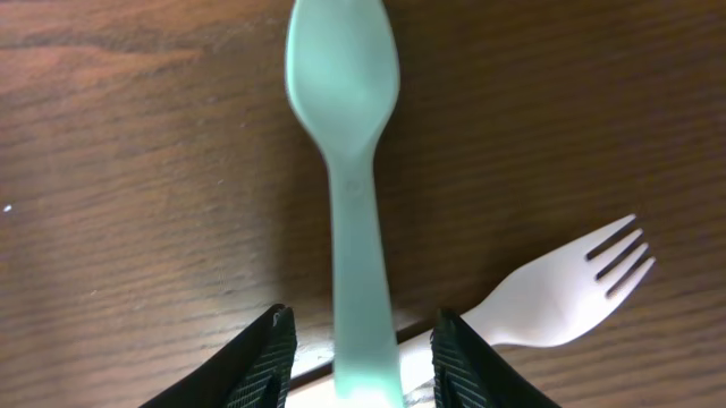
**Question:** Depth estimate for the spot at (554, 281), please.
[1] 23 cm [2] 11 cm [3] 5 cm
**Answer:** [2] 11 cm

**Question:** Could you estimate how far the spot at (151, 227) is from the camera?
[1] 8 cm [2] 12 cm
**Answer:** [2] 12 cm

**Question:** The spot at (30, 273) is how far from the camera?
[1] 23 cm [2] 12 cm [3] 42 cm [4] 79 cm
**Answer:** [2] 12 cm

